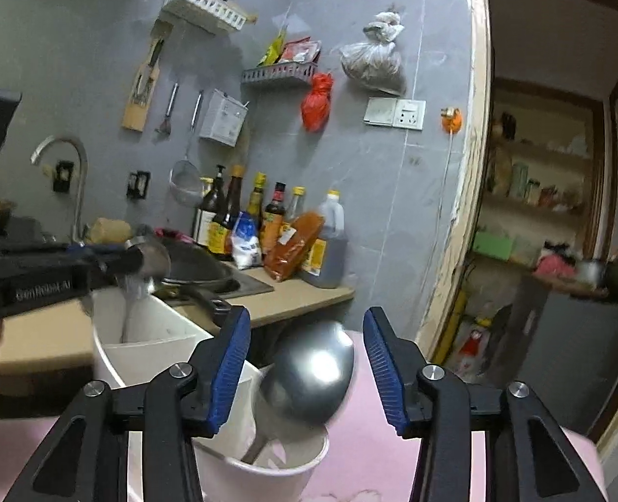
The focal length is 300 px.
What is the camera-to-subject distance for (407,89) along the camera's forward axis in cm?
71.9

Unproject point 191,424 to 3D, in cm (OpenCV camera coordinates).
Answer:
(-2.9, 4.4, 6.3)

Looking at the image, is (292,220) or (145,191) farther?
(292,220)

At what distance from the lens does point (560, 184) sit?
4.690ft

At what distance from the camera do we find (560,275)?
42.65 inches

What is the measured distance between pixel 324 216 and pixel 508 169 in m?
1.565

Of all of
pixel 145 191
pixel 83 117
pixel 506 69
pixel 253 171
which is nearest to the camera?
pixel 83 117

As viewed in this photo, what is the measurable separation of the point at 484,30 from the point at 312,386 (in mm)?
961

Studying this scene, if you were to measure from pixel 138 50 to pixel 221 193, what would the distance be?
512 mm

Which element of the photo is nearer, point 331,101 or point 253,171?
point 331,101

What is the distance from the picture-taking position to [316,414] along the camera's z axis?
11.6cm

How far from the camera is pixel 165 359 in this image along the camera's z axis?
18.0 centimetres

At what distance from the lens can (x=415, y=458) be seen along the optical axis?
0.765ft

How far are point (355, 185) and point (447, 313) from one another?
1.422ft

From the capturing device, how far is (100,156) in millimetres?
639

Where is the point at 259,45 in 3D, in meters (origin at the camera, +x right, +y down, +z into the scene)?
(-0.184, -0.763, 0.930)

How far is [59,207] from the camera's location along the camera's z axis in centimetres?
57.3

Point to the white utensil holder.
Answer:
(257, 472)
